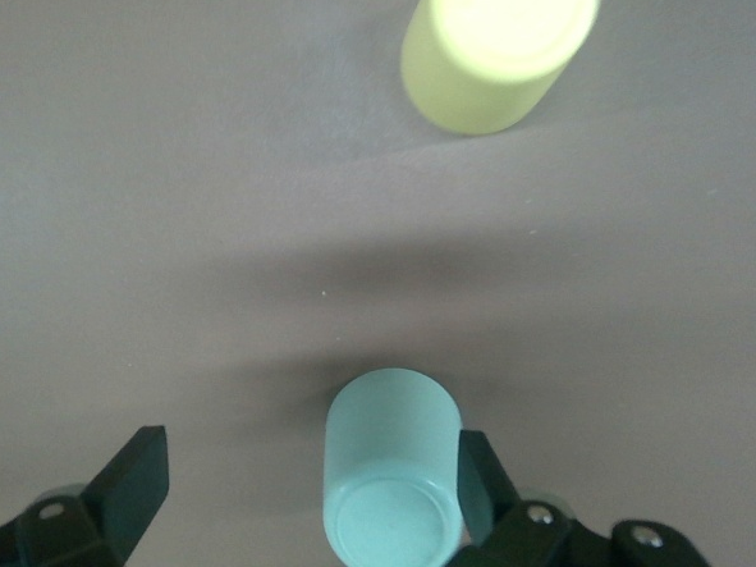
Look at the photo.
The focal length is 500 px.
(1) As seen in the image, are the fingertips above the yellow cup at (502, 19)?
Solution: no
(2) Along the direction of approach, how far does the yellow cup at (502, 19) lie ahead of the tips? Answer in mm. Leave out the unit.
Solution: 19
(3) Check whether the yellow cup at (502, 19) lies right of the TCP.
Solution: yes
